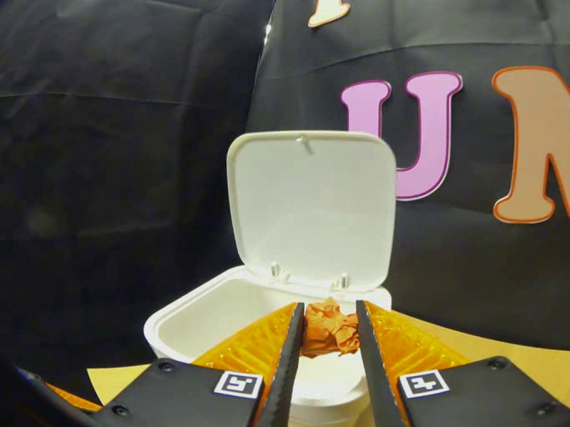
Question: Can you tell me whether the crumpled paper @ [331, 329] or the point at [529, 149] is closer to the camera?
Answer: crumpled paper @ [331, 329]

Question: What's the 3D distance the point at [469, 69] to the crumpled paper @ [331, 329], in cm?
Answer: 52.1

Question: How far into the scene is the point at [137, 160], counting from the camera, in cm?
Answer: 67.1

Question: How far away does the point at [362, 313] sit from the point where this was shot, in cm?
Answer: 12.8

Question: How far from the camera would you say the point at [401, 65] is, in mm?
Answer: 447

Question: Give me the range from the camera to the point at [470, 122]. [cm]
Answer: 37.8

